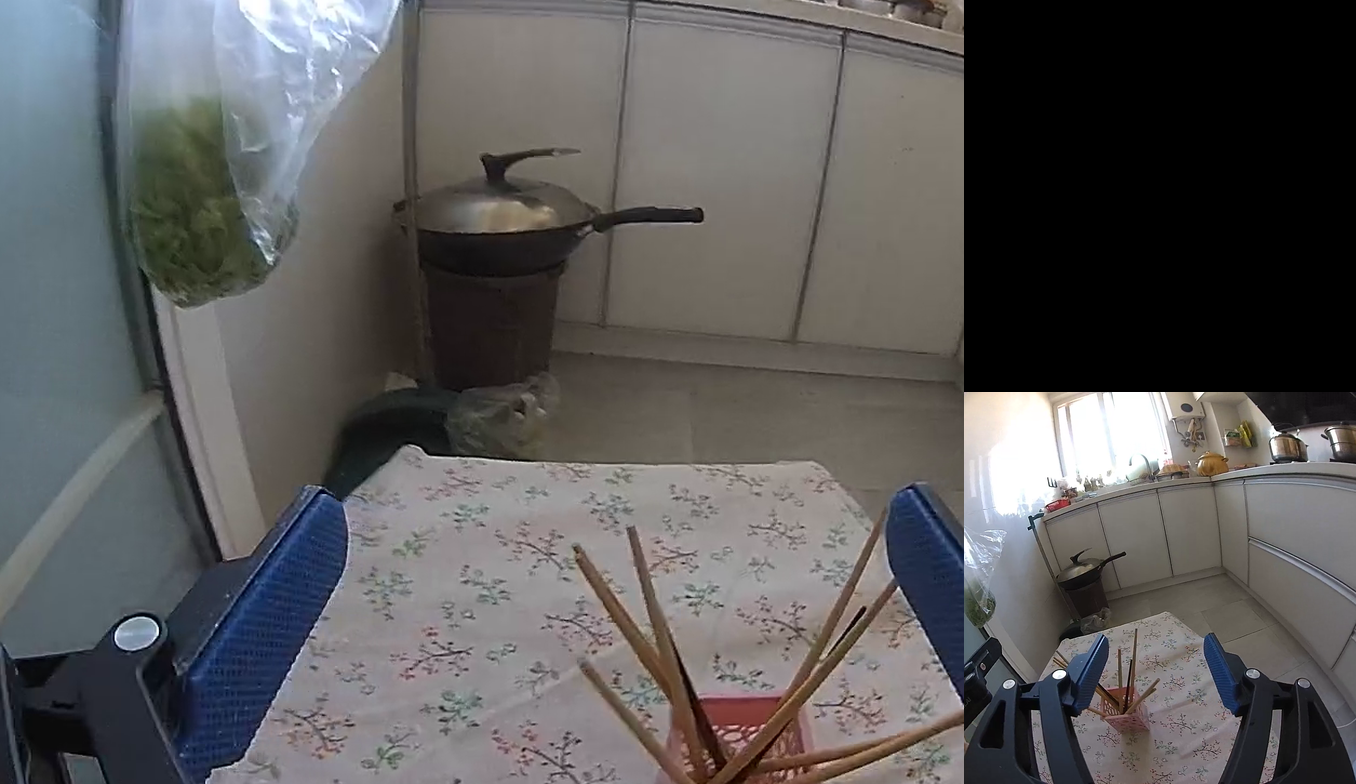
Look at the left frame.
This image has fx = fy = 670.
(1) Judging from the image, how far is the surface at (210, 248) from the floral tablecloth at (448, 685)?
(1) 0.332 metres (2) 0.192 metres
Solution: 1
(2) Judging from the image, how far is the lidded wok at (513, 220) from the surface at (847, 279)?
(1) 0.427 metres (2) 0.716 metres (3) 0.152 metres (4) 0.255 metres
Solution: 2
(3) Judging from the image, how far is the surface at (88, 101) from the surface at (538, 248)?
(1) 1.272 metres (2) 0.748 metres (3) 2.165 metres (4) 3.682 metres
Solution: 2
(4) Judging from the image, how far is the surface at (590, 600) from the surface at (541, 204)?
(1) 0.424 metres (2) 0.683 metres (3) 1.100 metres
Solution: 2
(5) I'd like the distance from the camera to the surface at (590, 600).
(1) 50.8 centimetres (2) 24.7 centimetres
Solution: 1
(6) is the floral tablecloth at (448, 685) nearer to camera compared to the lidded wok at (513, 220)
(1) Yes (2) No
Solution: 1
